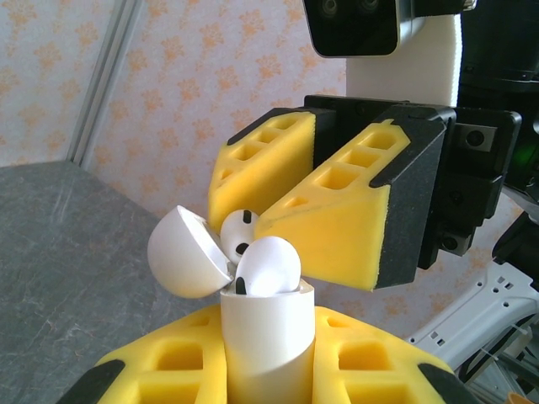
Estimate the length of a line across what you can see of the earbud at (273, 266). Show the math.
Physical size ≈ 1.4 cm
Edges: (237, 266), (300, 266)
Apparent size = 300 − 237 = 63 px
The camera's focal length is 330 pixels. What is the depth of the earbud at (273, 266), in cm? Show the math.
Depth = focal length × physical size ÷ apparent size = 330 × 1.4 ÷ 63 = 7.3 cm
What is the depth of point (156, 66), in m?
0.74
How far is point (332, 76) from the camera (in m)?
0.66
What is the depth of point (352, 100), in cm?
14.8
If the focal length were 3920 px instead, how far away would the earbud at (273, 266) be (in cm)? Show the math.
Depth = focal length × physical size ÷ apparent size = 3920 × 1.4 ÷ 63 = 87.1 cm
